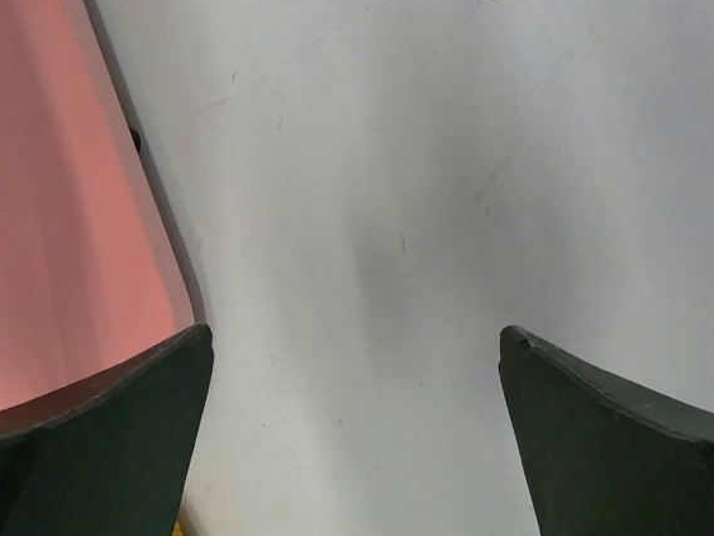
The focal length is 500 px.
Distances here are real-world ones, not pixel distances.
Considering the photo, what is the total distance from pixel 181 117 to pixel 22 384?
0.631 feet

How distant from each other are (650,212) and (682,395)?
0.070 m

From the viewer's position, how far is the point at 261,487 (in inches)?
10.38

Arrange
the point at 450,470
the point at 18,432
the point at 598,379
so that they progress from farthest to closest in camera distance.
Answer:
the point at 450,470 → the point at 598,379 → the point at 18,432

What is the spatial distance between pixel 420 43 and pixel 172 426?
185mm

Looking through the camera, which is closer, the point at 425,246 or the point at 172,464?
the point at 172,464

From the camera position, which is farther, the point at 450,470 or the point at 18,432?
the point at 450,470

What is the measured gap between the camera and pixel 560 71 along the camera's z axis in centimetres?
19.7

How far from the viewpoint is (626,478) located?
0.258 feet

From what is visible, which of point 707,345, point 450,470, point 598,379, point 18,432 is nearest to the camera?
point 18,432

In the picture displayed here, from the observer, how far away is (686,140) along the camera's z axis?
0.180m

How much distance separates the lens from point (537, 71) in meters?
0.200

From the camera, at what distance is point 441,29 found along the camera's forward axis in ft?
0.707

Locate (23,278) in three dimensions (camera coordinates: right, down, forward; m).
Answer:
(-0.202, 0.006, 0.297)

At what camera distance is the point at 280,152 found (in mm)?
250

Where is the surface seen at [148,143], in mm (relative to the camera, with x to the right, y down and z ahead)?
(-120, -71, 286)

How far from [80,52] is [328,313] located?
0.648 feet

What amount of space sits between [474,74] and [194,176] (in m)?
0.156

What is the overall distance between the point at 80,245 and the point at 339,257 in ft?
0.495

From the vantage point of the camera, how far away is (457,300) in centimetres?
21.6

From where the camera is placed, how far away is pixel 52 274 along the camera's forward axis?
286mm

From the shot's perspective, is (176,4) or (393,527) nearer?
(393,527)

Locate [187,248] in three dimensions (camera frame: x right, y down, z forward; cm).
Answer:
(-9.4, -1.0, 27.7)
